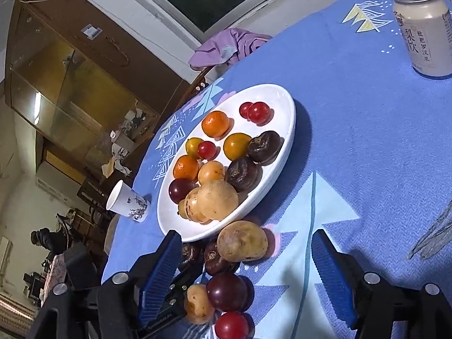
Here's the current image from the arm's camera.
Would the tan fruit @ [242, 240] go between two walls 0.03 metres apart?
no
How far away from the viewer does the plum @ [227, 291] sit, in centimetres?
~18.1 centimetres
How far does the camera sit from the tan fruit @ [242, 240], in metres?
~0.187 metres
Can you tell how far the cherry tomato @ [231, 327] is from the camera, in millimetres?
~160 millimetres
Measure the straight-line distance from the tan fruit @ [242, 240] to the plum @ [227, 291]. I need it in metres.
~0.050 metres
